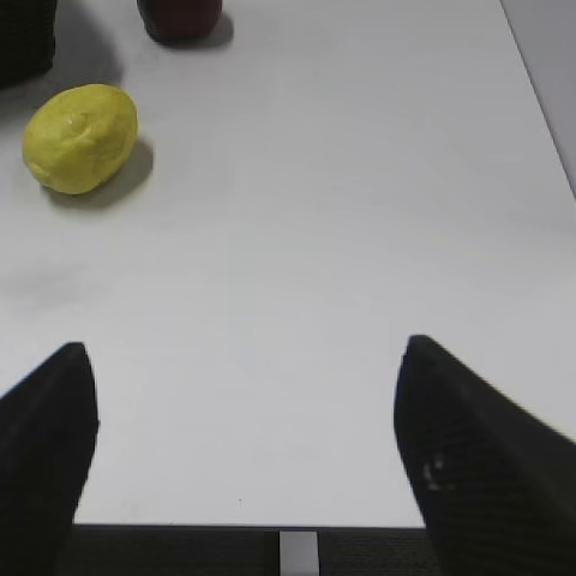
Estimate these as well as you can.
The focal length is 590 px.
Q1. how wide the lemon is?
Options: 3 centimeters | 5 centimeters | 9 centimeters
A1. 9 centimeters

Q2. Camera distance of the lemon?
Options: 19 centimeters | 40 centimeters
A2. 40 centimeters

